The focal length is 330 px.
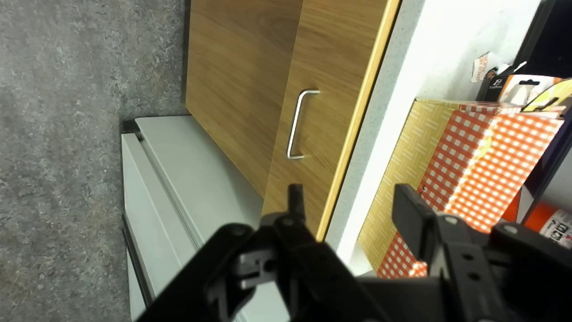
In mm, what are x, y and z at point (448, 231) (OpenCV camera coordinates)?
(58, 25, 117)

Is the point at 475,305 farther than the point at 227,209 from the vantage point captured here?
No

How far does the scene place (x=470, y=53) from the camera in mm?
411

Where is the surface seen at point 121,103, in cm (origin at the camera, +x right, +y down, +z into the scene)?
(-51.6, -17.9, 102.3)

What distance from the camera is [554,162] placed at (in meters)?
0.525

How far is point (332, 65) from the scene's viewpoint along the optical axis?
1.370 ft

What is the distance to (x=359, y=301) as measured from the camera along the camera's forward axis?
7.7cm

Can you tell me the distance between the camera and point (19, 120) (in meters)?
0.904

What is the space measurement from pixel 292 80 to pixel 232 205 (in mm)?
350

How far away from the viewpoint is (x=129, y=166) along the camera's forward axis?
2.974 ft

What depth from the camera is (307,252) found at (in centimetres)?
9.9

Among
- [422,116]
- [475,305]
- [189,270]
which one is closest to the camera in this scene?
[475,305]

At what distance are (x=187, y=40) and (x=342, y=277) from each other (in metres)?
1.090

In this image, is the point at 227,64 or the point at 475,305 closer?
the point at 475,305

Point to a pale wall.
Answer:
(201, 165)

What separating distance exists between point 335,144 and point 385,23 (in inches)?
6.04

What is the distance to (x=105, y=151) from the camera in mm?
1063

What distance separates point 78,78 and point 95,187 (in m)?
0.367
